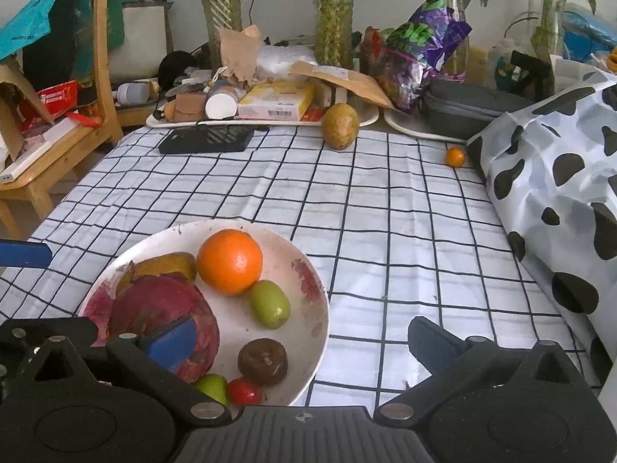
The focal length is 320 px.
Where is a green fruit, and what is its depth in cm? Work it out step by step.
Pixel: (270, 305)
Opposite edges: (255, 283), (282, 324)
Size in pixels = √((282 - 255)² + (324 - 283)²) = 49 px
Physical size ≈ 3.6 cm
Distance = focal length · physical size / size in pixels = 320 · 3.6 / 49 = 23.5 cm
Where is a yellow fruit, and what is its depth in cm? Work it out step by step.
Pixel: (339, 122)
Opposite edges: (321, 126), (359, 126)
Size in pixels = 359 - 321 = 38 px
Physical size ≈ 5.1 cm
Distance = focal length · physical size / size in pixels = 320 · 5.1 / 38 = 42.9 cm
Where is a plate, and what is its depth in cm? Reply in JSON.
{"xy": [303, 336], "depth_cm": 22.0}
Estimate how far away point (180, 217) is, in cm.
34.5
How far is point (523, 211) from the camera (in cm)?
29.1
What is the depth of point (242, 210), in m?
0.35
